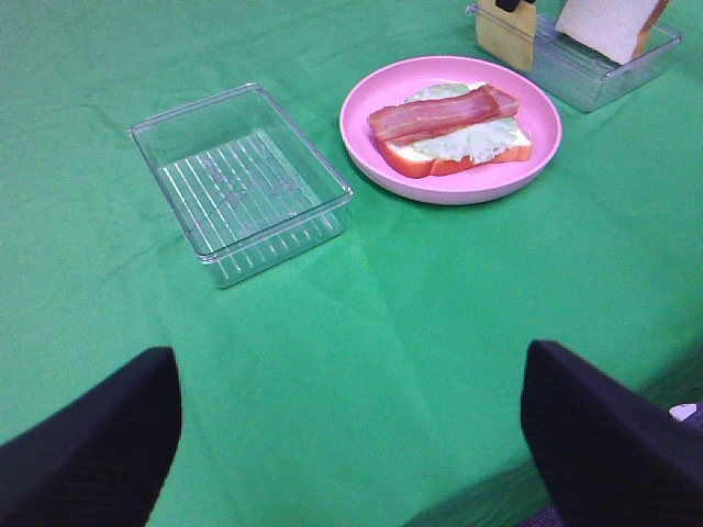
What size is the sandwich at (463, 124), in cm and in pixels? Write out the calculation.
True size ~ 13.8 cm
Edge pixels: (376, 142), (514, 115)
Size in the image = sqrt((514 - 376)**2 + (142 - 115)**2) = 141 px
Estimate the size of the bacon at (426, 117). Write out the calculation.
True size ~ 14.8 cm
Edge pixels: (373, 130), (515, 98)
Size in the image = sqrt((515 - 373)**2 + (130 - 98)**2) = 146 px
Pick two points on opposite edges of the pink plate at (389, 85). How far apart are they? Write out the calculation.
True size ~ 20.7 cm
Edge pixels: (341, 130), (560, 130)
Size in the image = 560 - 341 = 219 px
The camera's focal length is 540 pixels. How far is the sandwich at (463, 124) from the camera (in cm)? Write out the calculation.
Distance = focal length * true size / size in the image = 540 * 13.8 / 141 = 52.9 cm
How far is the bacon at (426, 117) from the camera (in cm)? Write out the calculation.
Distance = focal length * true size / size in the image = 540 * 14.8 / 146 = 54.7 cm
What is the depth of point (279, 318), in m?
0.42
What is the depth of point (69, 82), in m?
0.64
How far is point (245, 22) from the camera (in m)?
0.72
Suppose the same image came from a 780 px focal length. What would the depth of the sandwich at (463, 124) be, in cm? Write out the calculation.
Distance = focal length * true size / size in the image = 780 * 13.8 / 141 = 76.3 cm
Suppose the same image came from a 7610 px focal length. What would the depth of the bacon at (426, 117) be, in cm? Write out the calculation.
Distance = focal length * true size / size in the image = 7610 * 14.8 / 146 = 771.4 cm
